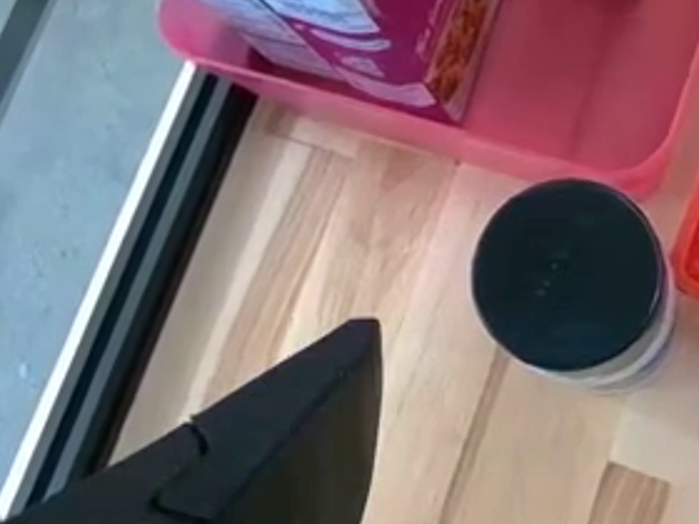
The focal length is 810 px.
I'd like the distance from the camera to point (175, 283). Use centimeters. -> It's roughly 35.6 cm from the lens.
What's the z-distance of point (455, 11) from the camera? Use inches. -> It's 11.0 in away.
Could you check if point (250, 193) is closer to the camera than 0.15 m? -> no
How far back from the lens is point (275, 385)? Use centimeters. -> Close to 8.8 cm.
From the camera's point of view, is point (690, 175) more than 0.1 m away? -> yes
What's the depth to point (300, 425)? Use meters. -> 0.079 m or so.
